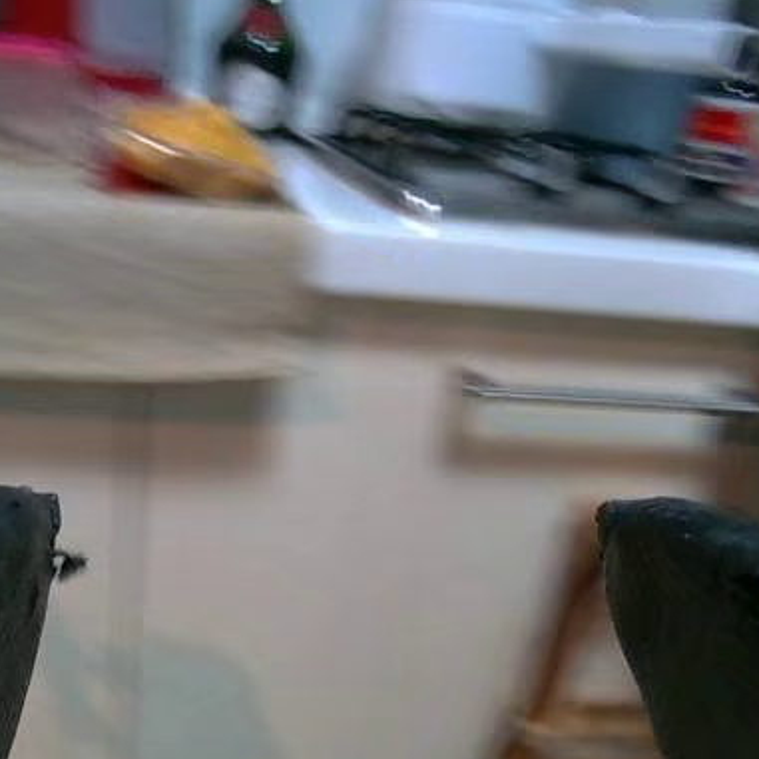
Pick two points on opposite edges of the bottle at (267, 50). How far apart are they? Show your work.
Real size ≈ 7.4 cm
Opposite edges: (222, 42), (295, 55)
Apparent size = sqrt((295 - 222)^2 + (55 - 42)^2) = 74 px
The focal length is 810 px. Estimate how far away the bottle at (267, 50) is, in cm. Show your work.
Depth = focal length * real size / apparent size = 810 * 7.4 / 74 = 81.0 cm
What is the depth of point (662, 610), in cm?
8.7
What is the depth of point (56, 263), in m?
0.397
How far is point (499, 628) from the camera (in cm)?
57.1
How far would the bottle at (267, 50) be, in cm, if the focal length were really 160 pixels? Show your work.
Depth = focal length * real size / apparent size = 160 * 7.4 / 74 = 16.0 cm
